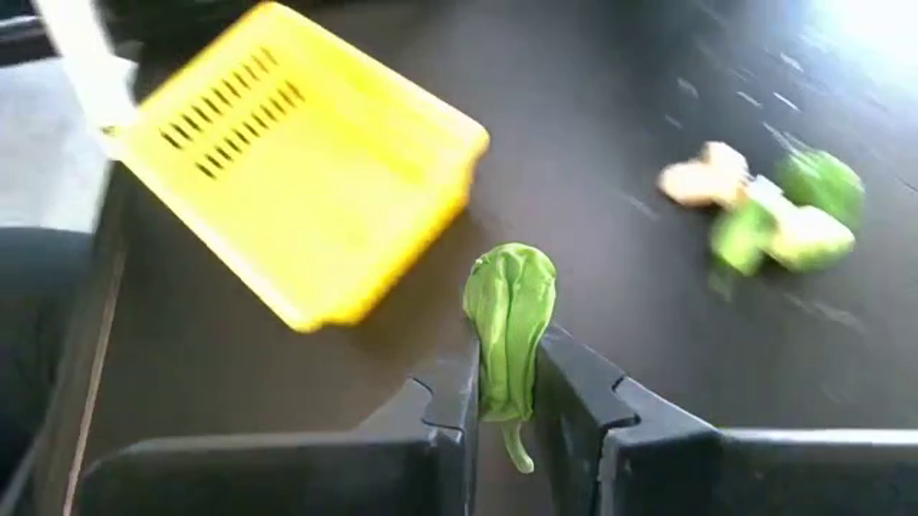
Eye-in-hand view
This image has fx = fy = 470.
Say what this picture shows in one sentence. A gripper is holding a green pepper over a dark table that also has a yellow basket and a small pile of green and tan items on it.
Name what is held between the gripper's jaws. a green pepper
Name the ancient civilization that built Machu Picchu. the Inca
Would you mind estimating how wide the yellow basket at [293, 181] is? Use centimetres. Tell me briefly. Around 14.8 cm across.
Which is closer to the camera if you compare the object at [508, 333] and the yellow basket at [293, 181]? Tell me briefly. Should be the object at [508, 333].
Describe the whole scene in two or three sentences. A dark gripper holds a wrinkled green pepper with its stem pointing down, above a dark tabletop. A bright yellow plastic basket with slots sits to the left, and a blurry cluster of green and tan items lies to the right. Bright light reflects off the table in the top right corner.
